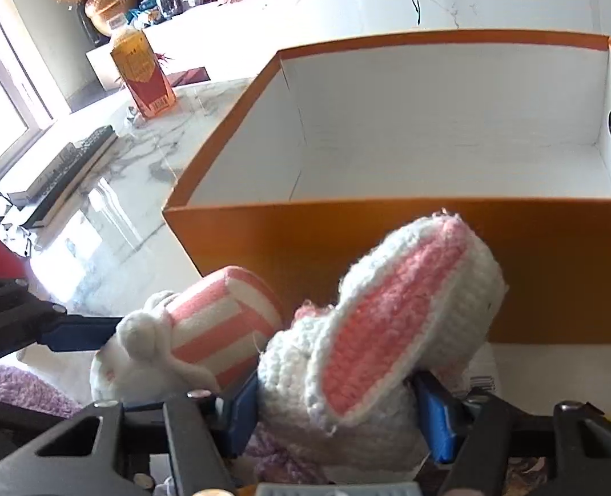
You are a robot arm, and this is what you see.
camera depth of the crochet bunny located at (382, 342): 0.104 m
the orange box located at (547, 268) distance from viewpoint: 0.177 m
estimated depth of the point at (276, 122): 0.347 m
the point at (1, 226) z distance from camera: 0.554 m
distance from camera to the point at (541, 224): 0.161 m
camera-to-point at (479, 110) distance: 0.320 m
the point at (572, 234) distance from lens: 0.159 m
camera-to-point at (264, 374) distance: 0.118 m
